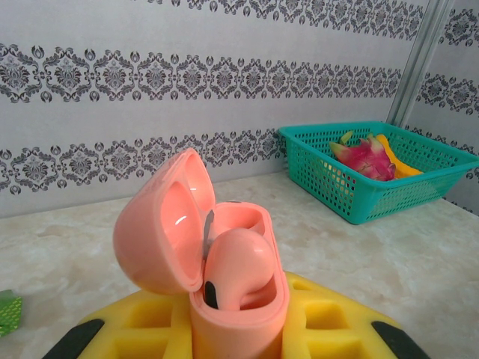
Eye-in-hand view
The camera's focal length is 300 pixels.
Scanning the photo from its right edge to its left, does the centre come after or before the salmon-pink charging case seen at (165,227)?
before
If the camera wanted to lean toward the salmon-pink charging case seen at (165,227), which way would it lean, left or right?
left
